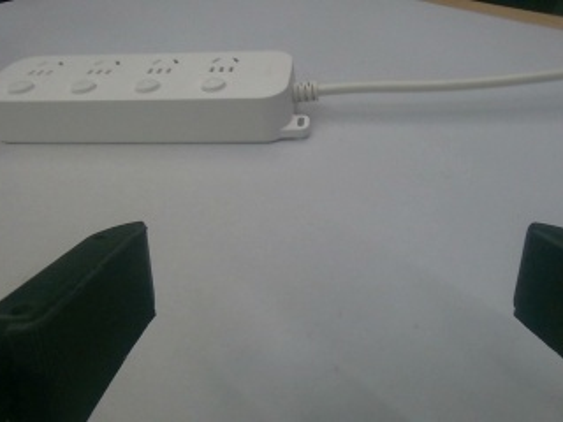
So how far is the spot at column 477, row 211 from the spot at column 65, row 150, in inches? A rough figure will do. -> about 10 inches
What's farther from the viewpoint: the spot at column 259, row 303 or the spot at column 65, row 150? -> the spot at column 65, row 150
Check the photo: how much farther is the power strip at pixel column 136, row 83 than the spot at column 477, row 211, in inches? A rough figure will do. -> about 2 inches
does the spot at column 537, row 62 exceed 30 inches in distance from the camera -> no
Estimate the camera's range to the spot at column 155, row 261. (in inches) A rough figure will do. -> about 7 inches
